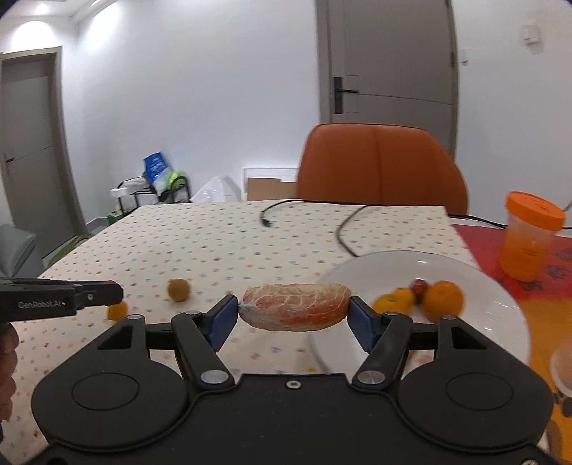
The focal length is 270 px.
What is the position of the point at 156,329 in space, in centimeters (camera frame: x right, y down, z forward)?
(-4.8, 3.3, 8.1)

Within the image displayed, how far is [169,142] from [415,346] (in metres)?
2.132

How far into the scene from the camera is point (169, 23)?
1.359 m

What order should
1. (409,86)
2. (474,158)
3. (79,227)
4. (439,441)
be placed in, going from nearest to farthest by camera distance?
(439,441) → (474,158) → (409,86) → (79,227)

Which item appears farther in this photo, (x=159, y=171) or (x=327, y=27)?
(x=159, y=171)

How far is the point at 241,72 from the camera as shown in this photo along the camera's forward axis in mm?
1496

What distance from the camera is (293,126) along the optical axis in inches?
63.19

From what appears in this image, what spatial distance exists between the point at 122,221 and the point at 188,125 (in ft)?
4.852

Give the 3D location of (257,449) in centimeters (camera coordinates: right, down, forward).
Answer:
(-0.6, 3.8, 3.6)

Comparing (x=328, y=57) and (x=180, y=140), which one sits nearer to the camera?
(x=328, y=57)

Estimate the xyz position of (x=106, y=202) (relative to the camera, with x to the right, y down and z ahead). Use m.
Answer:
(-1.876, -0.334, 2.190)

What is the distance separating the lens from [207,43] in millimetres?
1422

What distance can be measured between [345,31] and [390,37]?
11.08 inches

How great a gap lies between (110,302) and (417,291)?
275mm

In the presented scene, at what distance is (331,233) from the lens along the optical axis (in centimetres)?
41.7

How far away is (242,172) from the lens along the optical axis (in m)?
1.805

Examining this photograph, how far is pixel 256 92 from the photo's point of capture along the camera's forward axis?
1.541m

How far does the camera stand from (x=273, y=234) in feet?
1.385

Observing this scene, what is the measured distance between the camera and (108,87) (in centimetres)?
165.1

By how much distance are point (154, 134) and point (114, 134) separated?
486 mm

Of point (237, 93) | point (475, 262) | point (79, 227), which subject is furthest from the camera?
point (79, 227)

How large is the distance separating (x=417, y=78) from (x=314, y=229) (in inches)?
57.91

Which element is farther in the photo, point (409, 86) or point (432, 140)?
point (409, 86)
